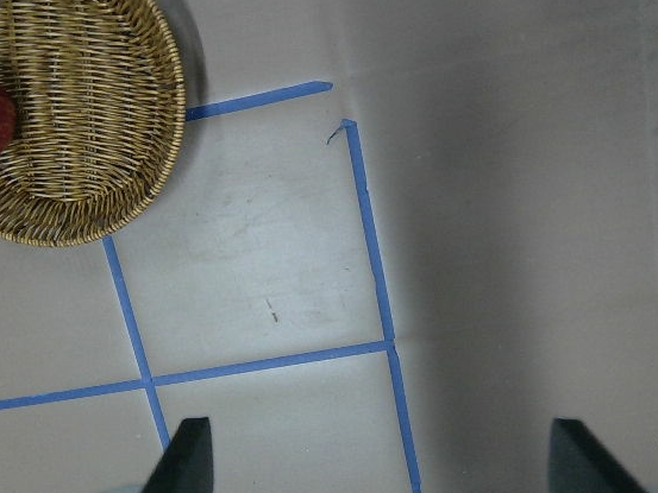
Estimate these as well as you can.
Query: the depth at the point at x=453, y=30? Round it.
Result: About 17 inches
Query: Compute the depth of the point at x=616, y=98 in camera coordinates. Round it.
Result: About 17 inches
Query: At what distance from the camera does the point at x=77, y=26 appear? Round it.
Result: About 18 inches
Query: Who's closer to the camera, the point at x=512, y=99 or the point at x=24, y=391?
Result: The point at x=512, y=99
Query: What distance is there between the point at x=77, y=26 and the point at x=616, y=98? Round it.
Result: About 17 inches
Query: what is distance of the point at x=58, y=438 to the camera
Round it.
Result: About 22 inches
